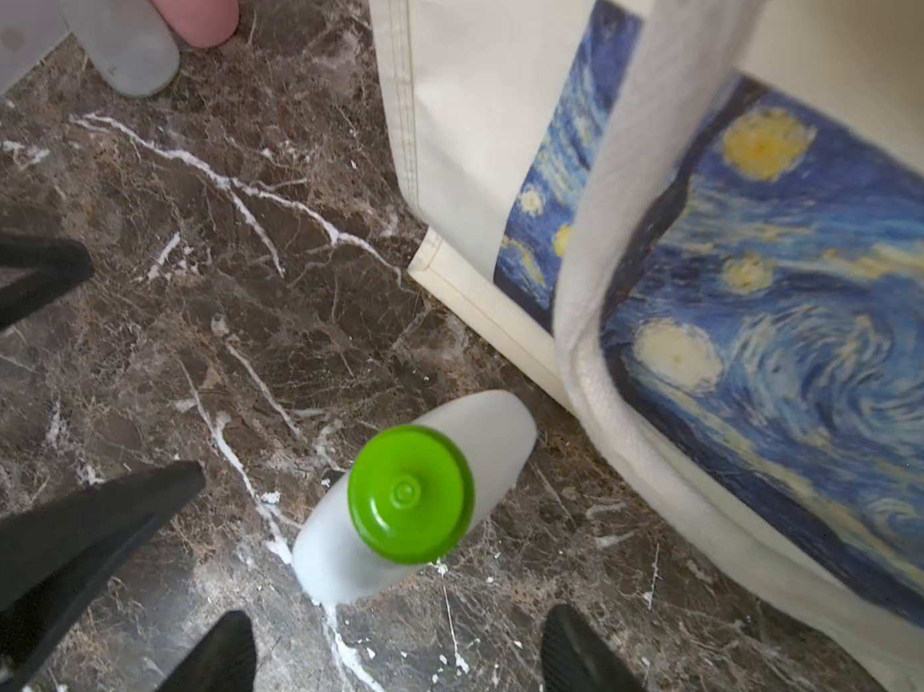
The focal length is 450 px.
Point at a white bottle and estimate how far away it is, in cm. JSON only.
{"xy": [432, 472], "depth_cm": 8.9}
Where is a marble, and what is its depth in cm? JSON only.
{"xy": [250, 338], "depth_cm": 31.4}
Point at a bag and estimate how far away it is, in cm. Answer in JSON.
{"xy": [789, 310], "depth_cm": 12.8}
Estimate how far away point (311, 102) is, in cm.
35.7
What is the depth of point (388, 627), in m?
0.264
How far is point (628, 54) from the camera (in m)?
0.109
